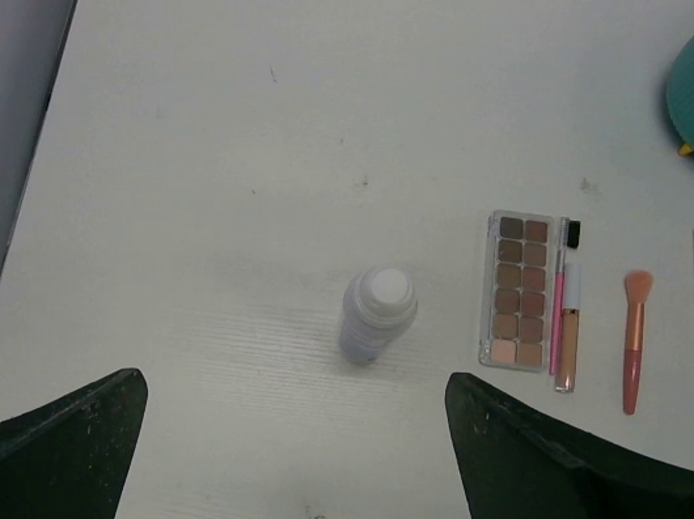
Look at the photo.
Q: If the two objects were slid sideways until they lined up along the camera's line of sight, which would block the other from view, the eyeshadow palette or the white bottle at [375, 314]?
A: the white bottle
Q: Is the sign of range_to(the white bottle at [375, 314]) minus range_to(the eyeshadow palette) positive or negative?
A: negative
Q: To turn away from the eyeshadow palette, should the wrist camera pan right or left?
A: left
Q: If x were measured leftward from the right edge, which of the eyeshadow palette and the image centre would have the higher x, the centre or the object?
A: the centre
